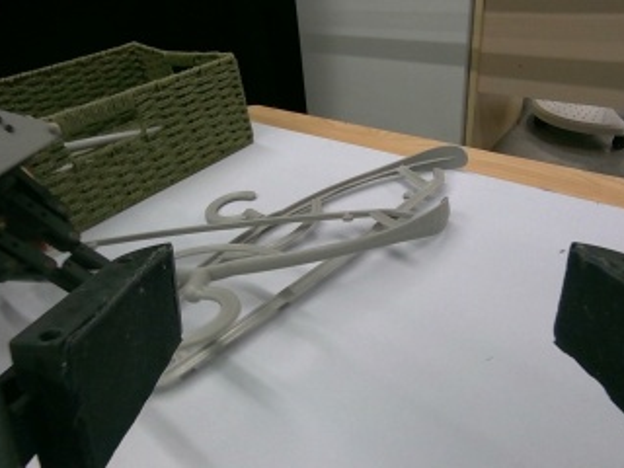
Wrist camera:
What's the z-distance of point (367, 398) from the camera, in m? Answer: 0.257m
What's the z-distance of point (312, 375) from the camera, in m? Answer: 0.277m
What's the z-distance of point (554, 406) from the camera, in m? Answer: 0.235m
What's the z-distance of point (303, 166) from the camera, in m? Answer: 0.517m
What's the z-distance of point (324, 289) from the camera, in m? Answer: 0.340m
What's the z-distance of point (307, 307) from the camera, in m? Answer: 0.327m
